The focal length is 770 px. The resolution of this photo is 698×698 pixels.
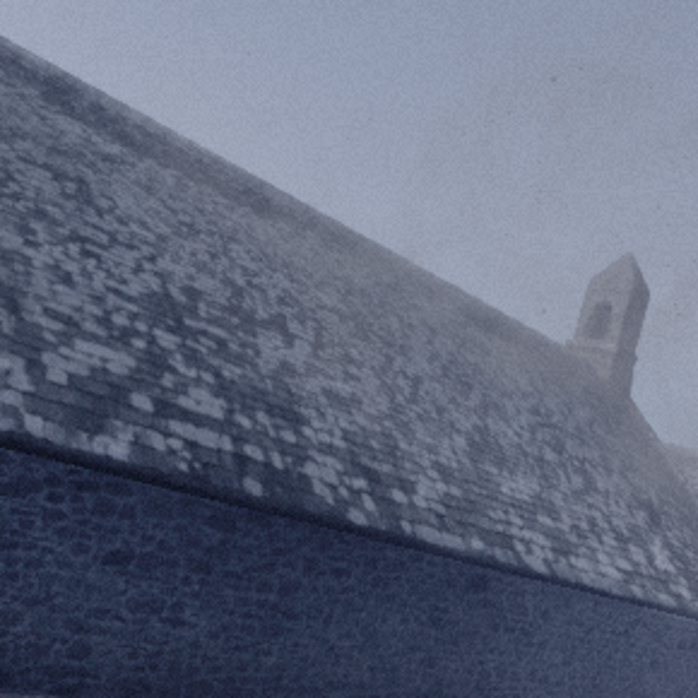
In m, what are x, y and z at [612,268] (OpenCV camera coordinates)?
(9.08, -2.90, 27.66)

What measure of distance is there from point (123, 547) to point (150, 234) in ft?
19.0

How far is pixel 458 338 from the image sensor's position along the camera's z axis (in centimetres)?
2006

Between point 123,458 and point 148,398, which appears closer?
point 123,458

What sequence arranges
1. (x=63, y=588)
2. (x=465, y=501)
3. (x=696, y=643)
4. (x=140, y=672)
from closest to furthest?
(x=63, y=588), (x=140, y=672), (x=465, y=501), (x=696, y=643)

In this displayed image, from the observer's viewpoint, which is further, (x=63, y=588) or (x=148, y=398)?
(x=148, y=398)

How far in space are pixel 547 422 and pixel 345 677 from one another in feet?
32.7

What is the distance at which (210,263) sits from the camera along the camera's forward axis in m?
14.0

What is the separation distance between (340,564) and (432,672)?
3.14 m

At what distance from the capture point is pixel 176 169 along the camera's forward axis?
1571 centimetres

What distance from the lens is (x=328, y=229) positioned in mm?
18955

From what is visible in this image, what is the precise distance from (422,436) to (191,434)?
585cm

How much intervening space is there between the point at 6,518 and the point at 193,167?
962 cm

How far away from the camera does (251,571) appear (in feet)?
36.1

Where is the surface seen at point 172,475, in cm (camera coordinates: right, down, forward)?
(-229, 159, 981)

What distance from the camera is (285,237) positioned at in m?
17.1

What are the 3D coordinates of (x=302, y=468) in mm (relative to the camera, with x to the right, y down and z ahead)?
(-766, 1789, 11884)

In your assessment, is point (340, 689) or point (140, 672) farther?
point (340, 689)

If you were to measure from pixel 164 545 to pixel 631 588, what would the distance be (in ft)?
37.5

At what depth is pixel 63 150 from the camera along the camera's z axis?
43.3 feet

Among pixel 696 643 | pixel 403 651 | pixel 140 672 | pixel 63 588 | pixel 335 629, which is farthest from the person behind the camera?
pixel 696 643

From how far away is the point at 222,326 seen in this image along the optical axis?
1287 cm

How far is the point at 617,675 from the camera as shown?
17499 mm
